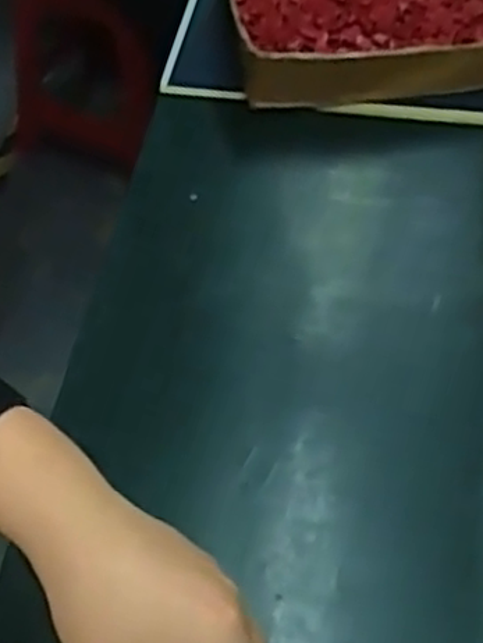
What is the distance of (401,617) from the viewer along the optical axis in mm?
609

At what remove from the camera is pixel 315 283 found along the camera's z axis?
0.782 m

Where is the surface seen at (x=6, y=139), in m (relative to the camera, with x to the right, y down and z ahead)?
(-0.527, -0.406, 1.968)

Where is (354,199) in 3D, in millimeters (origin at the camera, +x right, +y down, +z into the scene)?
(106, -115, 849)

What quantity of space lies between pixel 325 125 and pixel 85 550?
65.5cm

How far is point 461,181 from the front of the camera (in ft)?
2.810

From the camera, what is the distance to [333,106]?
2.982ft

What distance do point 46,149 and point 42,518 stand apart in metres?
1.621

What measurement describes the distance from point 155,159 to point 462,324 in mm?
352

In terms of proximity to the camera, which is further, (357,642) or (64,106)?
(64,106)

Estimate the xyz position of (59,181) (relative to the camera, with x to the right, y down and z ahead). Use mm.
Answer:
(-373, -285, 1797)

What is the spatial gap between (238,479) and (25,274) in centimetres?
119.9

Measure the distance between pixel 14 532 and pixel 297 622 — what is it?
29.4 cm

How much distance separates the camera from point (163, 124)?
94.4 cm

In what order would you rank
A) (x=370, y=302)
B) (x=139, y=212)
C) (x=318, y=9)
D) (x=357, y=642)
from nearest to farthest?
(x=357, y=642), (x=370, y=302), (x=139, y=212), (x=318, y=9)

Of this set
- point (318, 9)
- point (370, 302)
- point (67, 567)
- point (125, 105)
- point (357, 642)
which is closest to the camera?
point (67, 567)

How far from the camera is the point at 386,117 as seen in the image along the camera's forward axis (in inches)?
36.00

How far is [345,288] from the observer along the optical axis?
2.556 feet

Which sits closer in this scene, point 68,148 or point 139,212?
point 139,212

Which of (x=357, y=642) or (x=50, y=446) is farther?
(x=357, y=642)

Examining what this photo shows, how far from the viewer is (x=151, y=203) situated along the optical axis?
865 mm

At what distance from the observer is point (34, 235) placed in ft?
5.887

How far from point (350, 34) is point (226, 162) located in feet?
0.638
